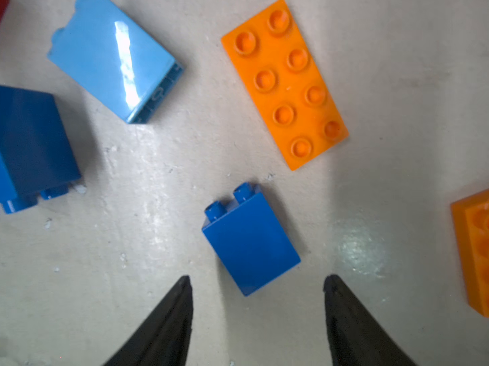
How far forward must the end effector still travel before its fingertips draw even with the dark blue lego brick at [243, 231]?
roughly 2 cm
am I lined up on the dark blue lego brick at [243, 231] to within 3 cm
yes
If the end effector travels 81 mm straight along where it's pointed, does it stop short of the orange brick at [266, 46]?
no
